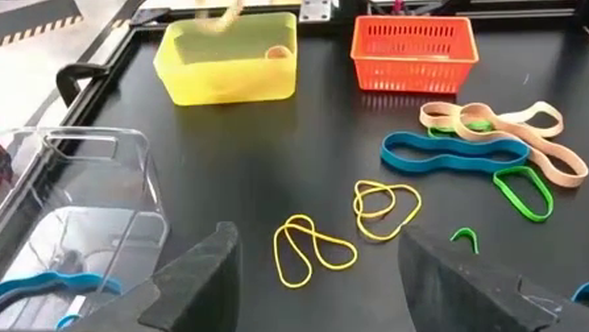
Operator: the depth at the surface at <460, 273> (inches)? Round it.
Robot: The depth is 3 inches.
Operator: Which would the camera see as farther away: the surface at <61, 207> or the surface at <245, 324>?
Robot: The surface at <61, 207> is the farther one.
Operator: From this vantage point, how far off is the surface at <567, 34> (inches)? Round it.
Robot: About 26 inches.
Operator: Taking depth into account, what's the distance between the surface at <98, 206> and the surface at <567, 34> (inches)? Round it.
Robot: Looks like 27 inches.
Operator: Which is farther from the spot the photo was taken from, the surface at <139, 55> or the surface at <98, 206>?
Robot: The surface at <139, 55>, by depth.
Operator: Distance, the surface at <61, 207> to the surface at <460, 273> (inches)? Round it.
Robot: Close to 19 inches.
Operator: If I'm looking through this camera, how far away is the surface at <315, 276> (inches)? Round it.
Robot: Maybe 15 inches.
